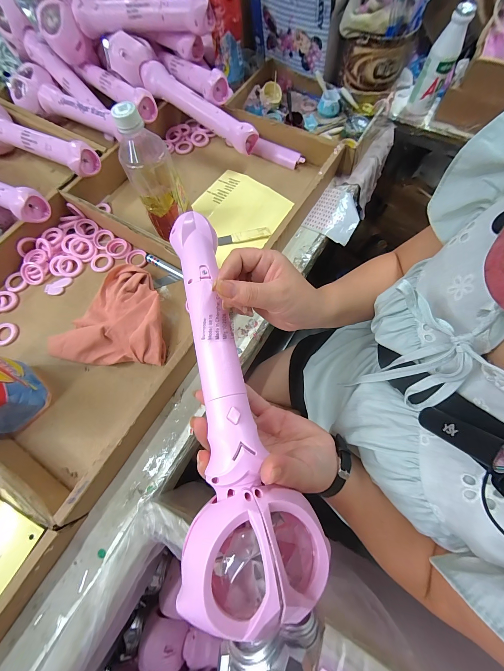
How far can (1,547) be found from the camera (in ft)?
0.874

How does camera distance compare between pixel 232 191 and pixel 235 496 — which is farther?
pixel 232 191

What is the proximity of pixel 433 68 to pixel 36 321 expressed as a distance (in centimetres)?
84.7

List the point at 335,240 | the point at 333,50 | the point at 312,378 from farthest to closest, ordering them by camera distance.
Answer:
the point at 333,50
the point at 335,240
the point at 312,378

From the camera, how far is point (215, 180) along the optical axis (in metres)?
0.498

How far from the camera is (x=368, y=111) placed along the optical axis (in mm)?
543

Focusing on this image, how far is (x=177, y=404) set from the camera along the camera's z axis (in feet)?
1.172

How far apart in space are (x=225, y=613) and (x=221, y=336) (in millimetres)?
176

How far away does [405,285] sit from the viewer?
191mm

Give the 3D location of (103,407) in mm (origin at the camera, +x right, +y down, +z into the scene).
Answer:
(-207, 101, 354)

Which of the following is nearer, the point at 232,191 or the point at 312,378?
the point at 312,378

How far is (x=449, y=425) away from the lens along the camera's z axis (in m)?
0.181

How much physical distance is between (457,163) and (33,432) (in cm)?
55.1

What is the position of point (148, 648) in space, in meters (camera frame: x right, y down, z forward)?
(-0.154, 0.470, 0.379)

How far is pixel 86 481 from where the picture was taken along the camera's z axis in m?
0.274

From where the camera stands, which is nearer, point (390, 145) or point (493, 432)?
point (493, 432)

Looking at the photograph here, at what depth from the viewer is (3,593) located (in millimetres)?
249

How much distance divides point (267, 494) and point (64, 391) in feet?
1.108

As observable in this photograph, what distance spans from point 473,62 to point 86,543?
0.968 metres

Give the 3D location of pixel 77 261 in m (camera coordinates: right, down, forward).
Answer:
(-0.302, -0.127, 0.436)

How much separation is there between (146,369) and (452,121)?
30.07 inches

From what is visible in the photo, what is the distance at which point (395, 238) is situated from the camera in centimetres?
87.6

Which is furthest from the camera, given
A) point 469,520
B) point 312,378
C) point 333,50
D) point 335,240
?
point 333,50
